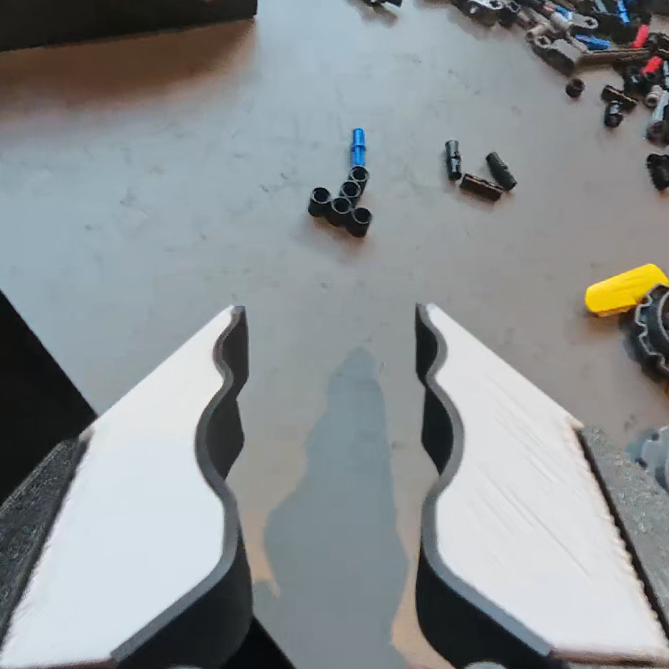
Query: How far does the camera sit from pixel <640, 391>? Give it in millimetres. Digits only.
Result: 204
Query: Which of pixel <522, 624> or the blue pin at pixel <358, 149> is the shorter distance from the camera?
Result: pixel <522, 624>
Query: Quick one: depth of pixel <616, 219>? Give it in millimetres. Digits only.
Result: 236
Query: What distance is pixel <533, 40> from the camera at? Give it in millimetres. Digits only.
Result: 266
